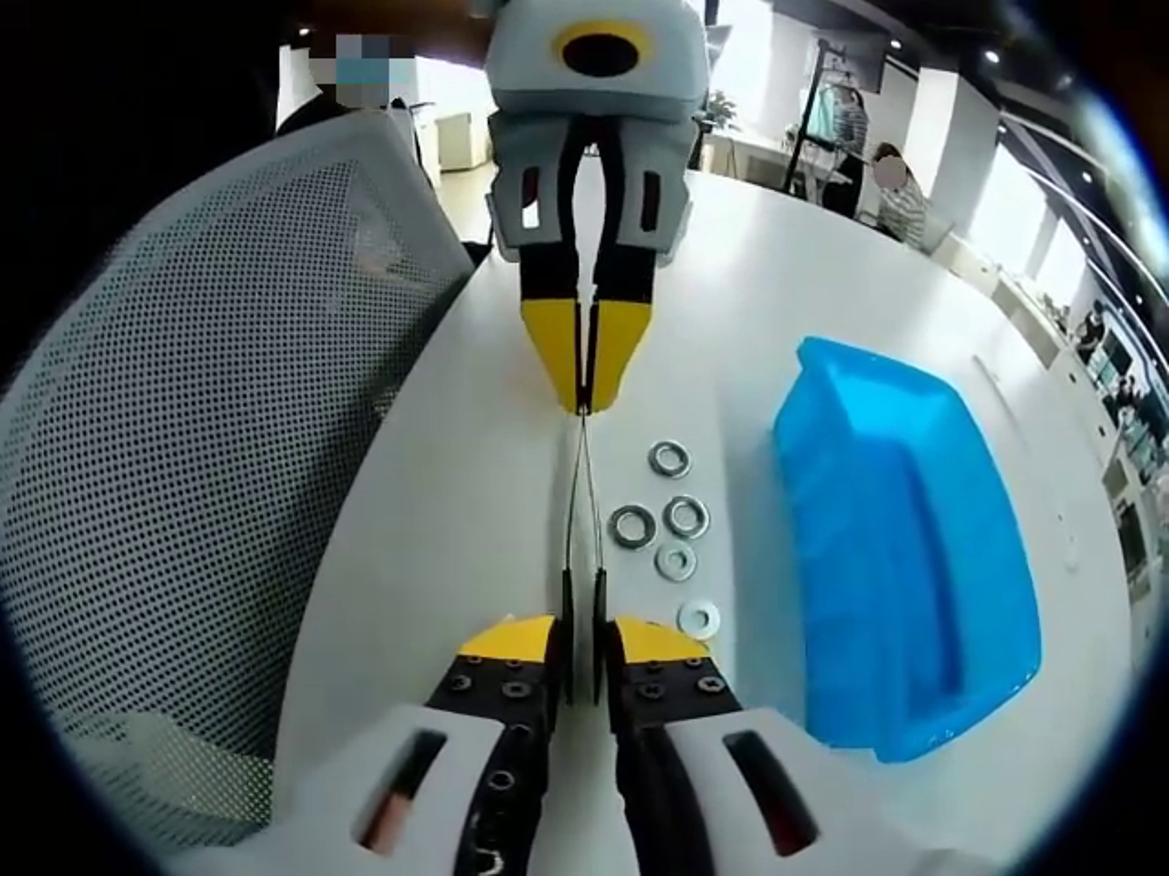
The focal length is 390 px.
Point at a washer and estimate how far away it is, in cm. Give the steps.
Location: (696, 530)
Edges: (670, 501), (703, 533)
Apparent size = sqrt((703 - 670)**2 + (533 - 501)**2) = 46 px
Actual size ~ 1.9 cm
Distance from the camera = focal length * actual size / apparent size = 390 * 1.9 / 46 = 16.1 cm
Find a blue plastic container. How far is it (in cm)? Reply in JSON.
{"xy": [899, 433], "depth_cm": 17.3}
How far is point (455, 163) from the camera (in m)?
3.026
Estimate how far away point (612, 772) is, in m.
0.091
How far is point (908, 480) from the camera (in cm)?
16.4
